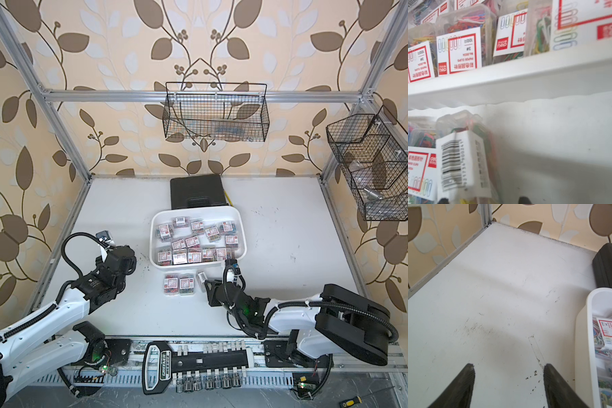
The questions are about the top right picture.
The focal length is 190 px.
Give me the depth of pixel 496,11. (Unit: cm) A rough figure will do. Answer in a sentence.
Pixel 496,11 lies at roughly 17 centimeters from the camera.
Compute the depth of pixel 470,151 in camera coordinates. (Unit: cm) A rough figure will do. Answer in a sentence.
In this image, the depth of pixel 470,151 is roughly 11 centimeters.
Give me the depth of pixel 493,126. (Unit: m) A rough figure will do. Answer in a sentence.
The distance from the camera to pixel 493,126 is 0.16 meters.
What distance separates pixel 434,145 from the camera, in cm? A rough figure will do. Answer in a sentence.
The range from the camera to pixel 434,145 is 15 centimeters.
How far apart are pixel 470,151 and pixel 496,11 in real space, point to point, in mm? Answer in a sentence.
Pixel 470,151 and pixel 496,11 sit about 123 millimeters from each other.
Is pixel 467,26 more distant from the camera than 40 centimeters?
nope
